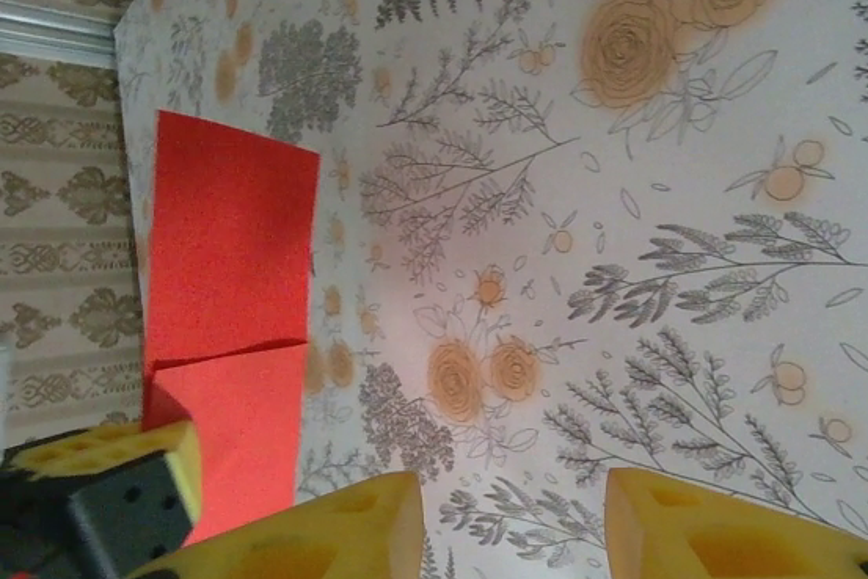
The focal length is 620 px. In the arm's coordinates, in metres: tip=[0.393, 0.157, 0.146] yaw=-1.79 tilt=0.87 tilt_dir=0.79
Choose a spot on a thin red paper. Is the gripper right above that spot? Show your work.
Thin red paper: at (231, 189)
Where the gripper would land: (815, 374)
Gap right in the picture ≈ -0.194 m
Gap up in the picture ≈ 0.066 m
Picture right, in the arm's axes = (cos(yaw), sin(yaw)) = (cos(-1.79), sin(-1.79)) = (-0.217, -0.976)
Picture up, in the arm's axes = (-sin(yaw), cos(yaw)) = (0.976, -0.217)
Move = gap right * picture right + gap up * picture up = -0.194 * (-0.217, -0.976) + 0.066 * (0.976, -0.217) = (0.107, 0.175) m
Goal = tip + move = (0.393, 0.157) + (0.107, 0.175) = (0.500, 0.332) m
Length of the move = sqrt(0.107^2 + 0.175^2) = 0.205 m
Lined up (within 0.02 m)? 0.205 >= 0.02, so no
